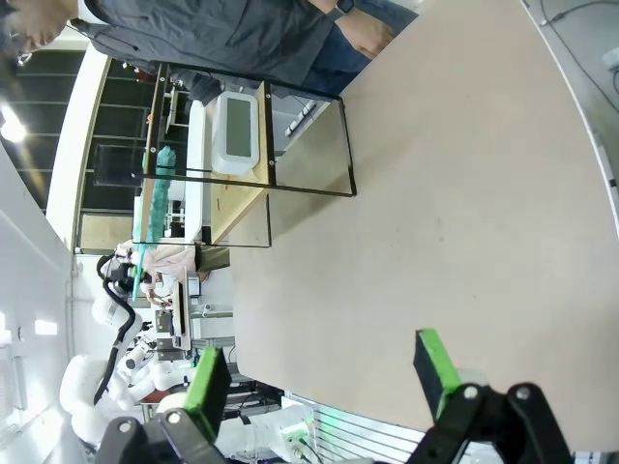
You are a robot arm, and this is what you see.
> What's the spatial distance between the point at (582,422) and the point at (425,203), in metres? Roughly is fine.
0.34 m
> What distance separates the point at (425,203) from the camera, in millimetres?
450 mm
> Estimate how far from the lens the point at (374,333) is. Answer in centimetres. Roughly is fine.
53 cm
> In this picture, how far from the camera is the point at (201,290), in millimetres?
4815 mm
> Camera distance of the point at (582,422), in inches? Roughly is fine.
9 in
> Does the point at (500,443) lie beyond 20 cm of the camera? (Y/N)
N
